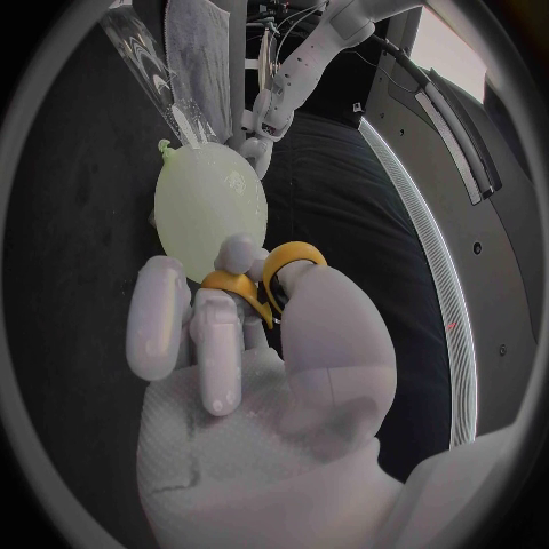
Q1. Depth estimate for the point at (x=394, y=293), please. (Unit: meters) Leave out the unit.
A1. 0.861

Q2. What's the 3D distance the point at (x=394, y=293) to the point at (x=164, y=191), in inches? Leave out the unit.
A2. 48.2

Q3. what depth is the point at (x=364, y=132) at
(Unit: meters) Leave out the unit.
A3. 1.877

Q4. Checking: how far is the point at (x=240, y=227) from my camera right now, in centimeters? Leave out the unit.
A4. 16.8

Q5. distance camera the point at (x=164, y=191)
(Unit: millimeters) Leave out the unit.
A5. 138

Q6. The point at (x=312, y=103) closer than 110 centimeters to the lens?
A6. no

